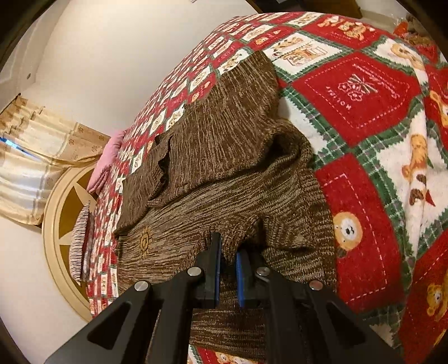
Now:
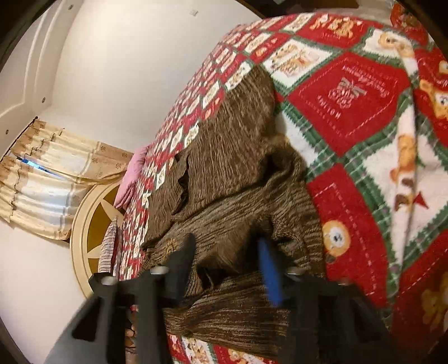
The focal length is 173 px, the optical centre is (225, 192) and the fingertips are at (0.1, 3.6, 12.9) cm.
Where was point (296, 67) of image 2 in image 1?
[302, 58]
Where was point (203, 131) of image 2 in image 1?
[190, 112]
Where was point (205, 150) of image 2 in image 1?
[191, 131]
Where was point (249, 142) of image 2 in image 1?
[248, 123]
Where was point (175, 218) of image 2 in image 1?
[152, 204]
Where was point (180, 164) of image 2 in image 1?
[160, 146]
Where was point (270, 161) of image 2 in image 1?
[275, 144]
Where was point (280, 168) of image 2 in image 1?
[286, 152]
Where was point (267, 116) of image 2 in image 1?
[273, 98]
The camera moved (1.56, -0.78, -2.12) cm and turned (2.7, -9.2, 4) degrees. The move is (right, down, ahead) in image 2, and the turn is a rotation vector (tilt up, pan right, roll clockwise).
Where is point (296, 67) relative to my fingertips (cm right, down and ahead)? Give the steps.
In image 1: (302, 58)
Lens distortion: too large to triangulate
Depth by eye ≈ 15.5 cm
Right of the camera ≈ 8.6 cm
Down from the camera ≈ -15.1 cm
Offset = (right, down, depth) - fingertips = (8.6, -15.1, 15.5) - (0.1, 3.6, 12.9) = (8.5, -18.7, 2.6) cm
Between the fingers? no
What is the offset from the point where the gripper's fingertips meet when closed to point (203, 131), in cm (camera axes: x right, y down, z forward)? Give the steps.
In image 1: (190, 112)
Lens distortion: too large to triangulate
Depth by eye ≈ 29.4 cm
Right of the camera ≈ -3.9 cm
Down from the camera ≈ -11.0 cm
Offset = (right, down, depth) - fingertips = (-3.9, -11.0, 29.4) - (0.1, 3.6, 12.9) = (-4.0, -14.6, 16.5) cm
Between the fingers? no
